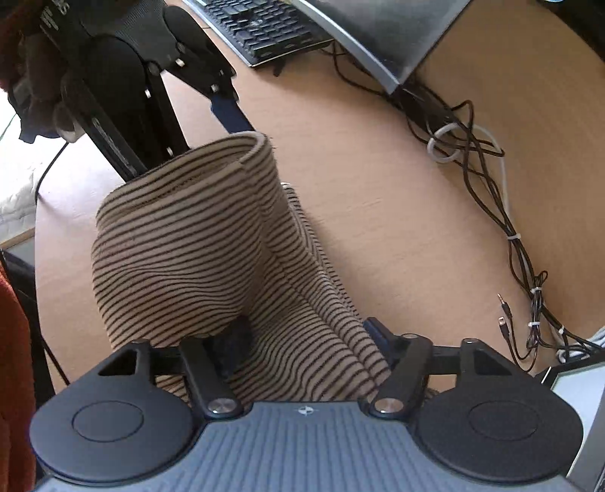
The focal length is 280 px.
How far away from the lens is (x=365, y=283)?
241mm

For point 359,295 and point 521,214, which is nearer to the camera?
point 359,295

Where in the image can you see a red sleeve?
[11,378]

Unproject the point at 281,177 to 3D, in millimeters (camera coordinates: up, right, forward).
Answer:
(81, -26, 258)

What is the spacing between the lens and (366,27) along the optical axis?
0.201m

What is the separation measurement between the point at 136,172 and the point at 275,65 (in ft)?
1.062

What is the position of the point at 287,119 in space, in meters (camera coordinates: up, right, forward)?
(0.162, -0.026, 0.291)

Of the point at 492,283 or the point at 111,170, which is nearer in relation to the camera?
the point at 111,170

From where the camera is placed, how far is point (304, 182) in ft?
0.859

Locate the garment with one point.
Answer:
(197, 242)

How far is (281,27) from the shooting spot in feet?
1.005

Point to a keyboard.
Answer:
(264, 30)

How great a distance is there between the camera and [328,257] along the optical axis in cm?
24.0

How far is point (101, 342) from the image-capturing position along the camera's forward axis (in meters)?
0.166

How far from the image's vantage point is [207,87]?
0.154 metres

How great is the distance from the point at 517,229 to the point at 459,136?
149mm

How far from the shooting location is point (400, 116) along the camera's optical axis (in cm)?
35.3

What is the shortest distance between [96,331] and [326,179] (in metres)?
0.248

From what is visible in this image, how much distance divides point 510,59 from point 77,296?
20.96 inches
